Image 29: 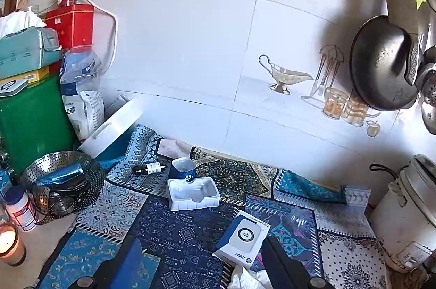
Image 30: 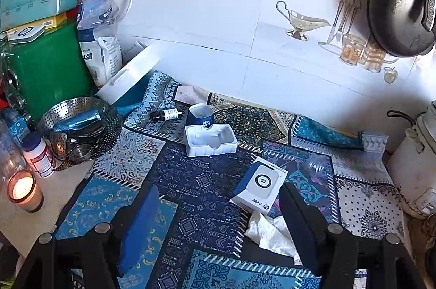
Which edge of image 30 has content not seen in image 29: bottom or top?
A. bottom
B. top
A. bottom
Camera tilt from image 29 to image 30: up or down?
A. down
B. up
A. down
